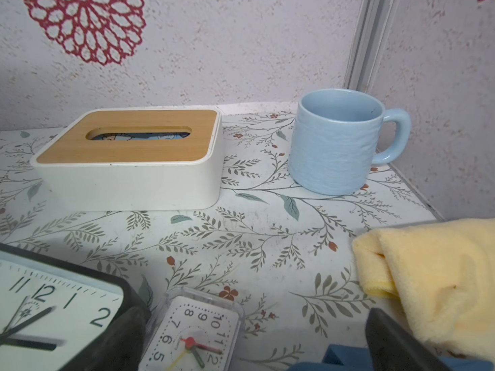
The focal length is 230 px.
To bring the tool in line with the alarm clock at pixel (35, 317), nudge it left.
The along-axis distance from the fingertips to the alarm clock at pixel (35, 317) works out to 3.5 cm.
